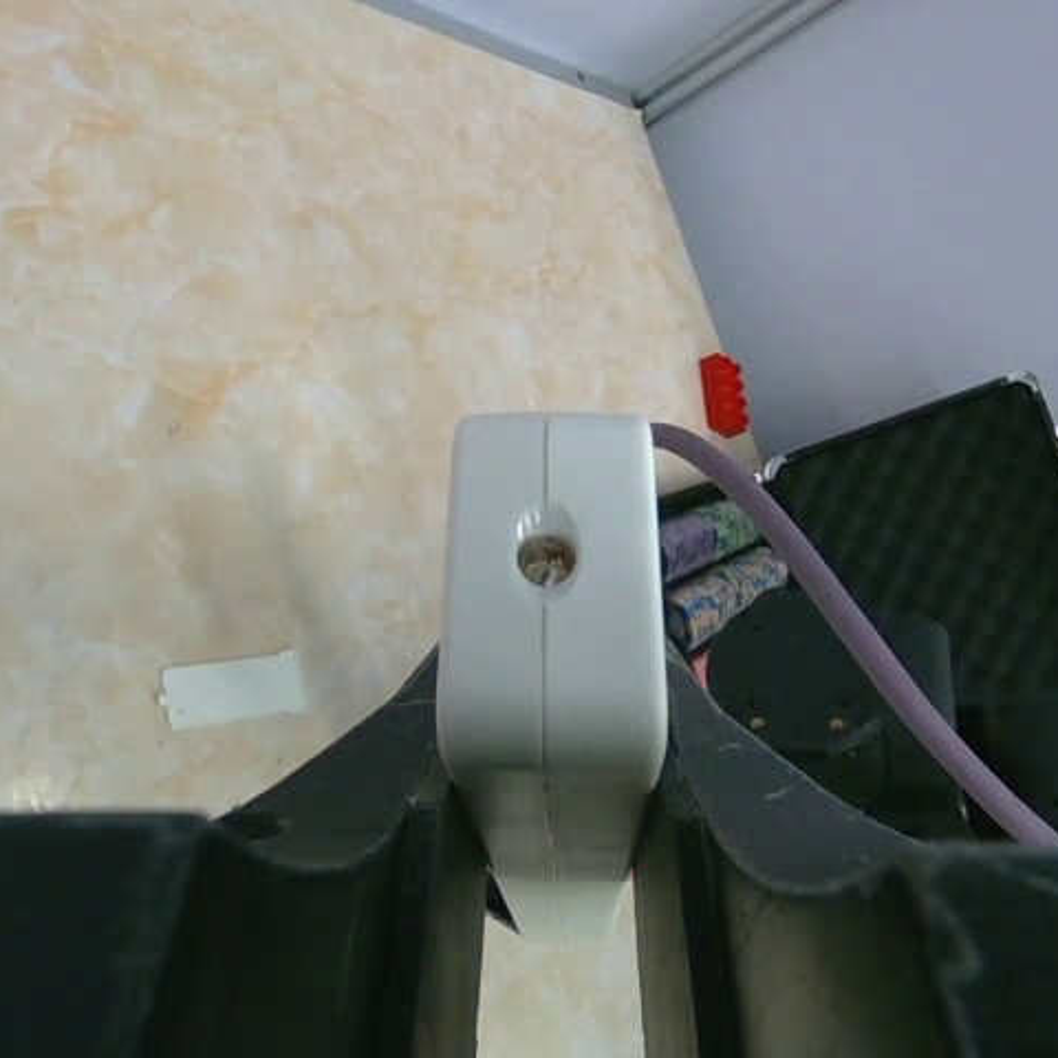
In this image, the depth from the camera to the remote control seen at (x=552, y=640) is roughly 0.089 m.
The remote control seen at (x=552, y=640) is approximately 0.021 m in width.
